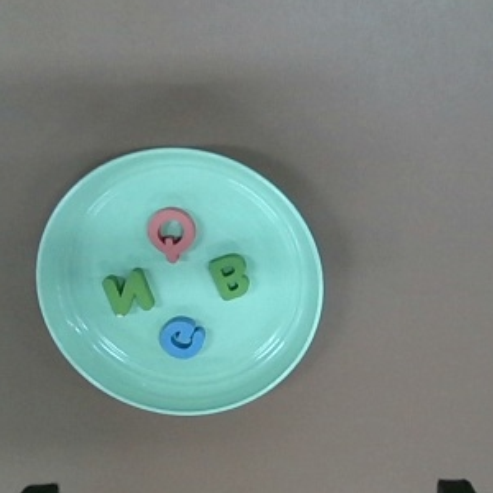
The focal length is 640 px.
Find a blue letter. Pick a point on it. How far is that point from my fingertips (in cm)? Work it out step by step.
Where the fingertips would meet: at (249, 492), depth ≈ 16.4 cm
Blue letter: at (184, 337), depth ≈ 47.2 cm
Forward = object depth − fingertip depth = 47.2 − 16.4 = 30.8 cm
Right of the fingertips ≈ -6.8 cm
Down from the fingertips ≈ -0.3 cm
Distance = √(forward² + right² + down²) = √(30.8² + (-6.8)² + (-0.3)²) = 31.5 cm
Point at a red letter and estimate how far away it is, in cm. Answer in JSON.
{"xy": [170, 234], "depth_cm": 44.9}
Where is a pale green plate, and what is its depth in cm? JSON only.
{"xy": [82, 234], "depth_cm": 44.5}
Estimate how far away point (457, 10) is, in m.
0.407
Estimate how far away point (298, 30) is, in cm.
41.1
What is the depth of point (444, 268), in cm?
46.3
